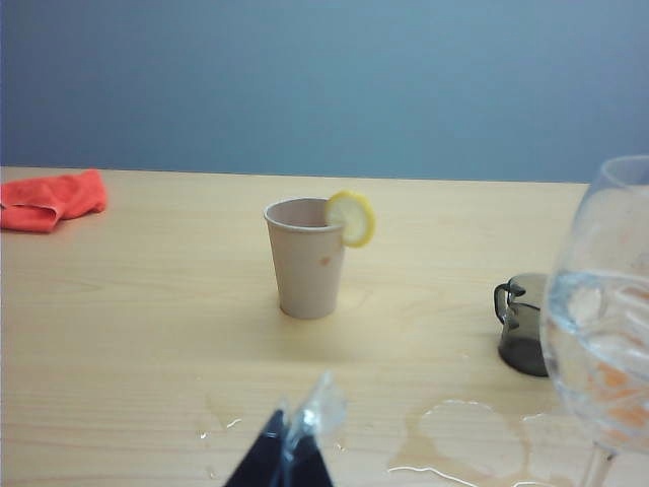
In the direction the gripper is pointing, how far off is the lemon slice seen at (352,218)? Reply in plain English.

For the fingertips to be even with the lemon slice seen at (352,218), the arm must advance 10.4 in.

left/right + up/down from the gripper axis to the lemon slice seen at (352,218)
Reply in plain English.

To center the lemon slice seen at (352,218) on the tool axis, the gripper moves 0.9 in to the right and 3.1 in down.

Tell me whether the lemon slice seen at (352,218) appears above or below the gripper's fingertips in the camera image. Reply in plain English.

The lemon slice seen at (352,218) appears above the gripper's fingertips in the camera image.

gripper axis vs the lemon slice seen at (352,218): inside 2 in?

No.

